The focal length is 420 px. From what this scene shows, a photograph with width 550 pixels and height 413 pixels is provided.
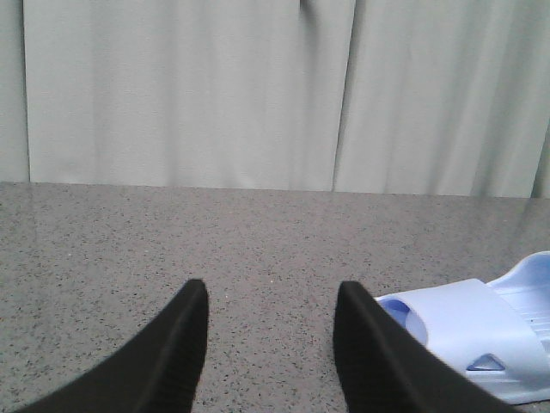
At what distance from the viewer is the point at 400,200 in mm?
682

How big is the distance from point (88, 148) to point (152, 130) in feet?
0.280

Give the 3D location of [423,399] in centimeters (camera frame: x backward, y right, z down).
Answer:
(-6.6, 2.3, 3.2)

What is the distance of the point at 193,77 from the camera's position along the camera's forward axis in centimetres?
59.0

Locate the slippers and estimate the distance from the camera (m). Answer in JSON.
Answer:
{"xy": [473, 340], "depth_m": 0.296}

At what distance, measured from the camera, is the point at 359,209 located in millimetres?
626

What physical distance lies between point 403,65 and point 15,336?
1.909ft

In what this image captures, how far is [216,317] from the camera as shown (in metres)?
0.362

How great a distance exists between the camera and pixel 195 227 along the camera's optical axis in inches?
19.98

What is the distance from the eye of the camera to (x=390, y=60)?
0.624m

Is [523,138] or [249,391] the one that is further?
[523,138]

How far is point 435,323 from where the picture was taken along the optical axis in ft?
1.009

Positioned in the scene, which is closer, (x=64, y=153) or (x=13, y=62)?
(x=13, y=62)

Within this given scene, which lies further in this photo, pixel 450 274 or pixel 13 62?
pixel 13 62

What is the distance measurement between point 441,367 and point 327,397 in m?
0.249

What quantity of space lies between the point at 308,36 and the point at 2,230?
0.451 meters

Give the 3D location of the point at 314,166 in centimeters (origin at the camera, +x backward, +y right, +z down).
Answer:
(-66.6, 6.2, -3.6)

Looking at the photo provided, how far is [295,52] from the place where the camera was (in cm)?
59.5
